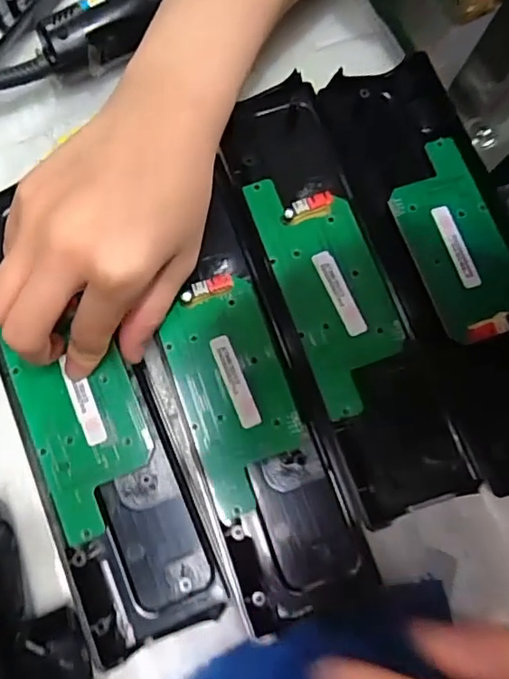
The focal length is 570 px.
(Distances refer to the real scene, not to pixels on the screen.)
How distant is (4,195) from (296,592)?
0.263 meters

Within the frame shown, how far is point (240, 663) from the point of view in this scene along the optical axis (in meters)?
0.277

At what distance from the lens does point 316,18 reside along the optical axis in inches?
14.27

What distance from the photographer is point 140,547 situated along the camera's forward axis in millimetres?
287

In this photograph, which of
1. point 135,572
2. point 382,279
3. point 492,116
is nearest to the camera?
point 135,572

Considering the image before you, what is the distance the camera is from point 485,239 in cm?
32.3

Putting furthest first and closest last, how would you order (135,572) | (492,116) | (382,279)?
(492,116)
(382,279)
(135,572)

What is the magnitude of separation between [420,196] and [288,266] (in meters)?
0.086

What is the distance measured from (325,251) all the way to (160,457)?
14.1cm

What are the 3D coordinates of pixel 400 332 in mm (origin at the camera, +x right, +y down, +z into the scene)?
(77, -4, 307)

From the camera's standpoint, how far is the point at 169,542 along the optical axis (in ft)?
0.949

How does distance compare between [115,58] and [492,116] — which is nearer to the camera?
[115,58]

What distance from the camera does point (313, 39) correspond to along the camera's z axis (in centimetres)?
35.4

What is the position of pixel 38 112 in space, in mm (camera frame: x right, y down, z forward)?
(-128, -134, 328)

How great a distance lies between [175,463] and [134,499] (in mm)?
27

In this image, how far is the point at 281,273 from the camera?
0.314m

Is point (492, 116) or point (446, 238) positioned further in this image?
point (492, 116)

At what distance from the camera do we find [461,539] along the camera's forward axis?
11.95 inches

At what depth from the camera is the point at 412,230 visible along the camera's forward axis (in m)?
0.320

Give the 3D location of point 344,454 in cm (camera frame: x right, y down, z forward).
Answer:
(4.5, 5.7, 29.3)

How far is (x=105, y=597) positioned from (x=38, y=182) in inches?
8.00

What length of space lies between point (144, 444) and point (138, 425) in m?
0.010
